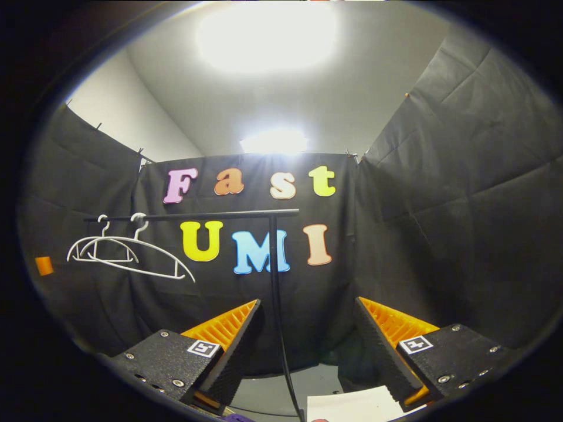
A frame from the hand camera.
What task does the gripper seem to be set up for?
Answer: It seems to be set up for handling clothes hangers on a rack, perhaps hanging something up or taking it down.
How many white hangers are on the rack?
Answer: There are two white hangers on the rack.
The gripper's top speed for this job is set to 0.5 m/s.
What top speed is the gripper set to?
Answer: 0.5 m/s
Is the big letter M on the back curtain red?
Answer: No, the letter M is blue.
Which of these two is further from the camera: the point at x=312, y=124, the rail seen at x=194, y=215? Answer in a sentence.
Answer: In terms of distance to the camera, between the point at x=312, y=124 and the rail seen at x=194, y=215 the larger belongs to the point at x=312, y=124.
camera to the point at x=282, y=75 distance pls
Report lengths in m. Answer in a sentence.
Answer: Relative to the camera, the point at x=282, y=75 sits at a depth of 1.78 metres.
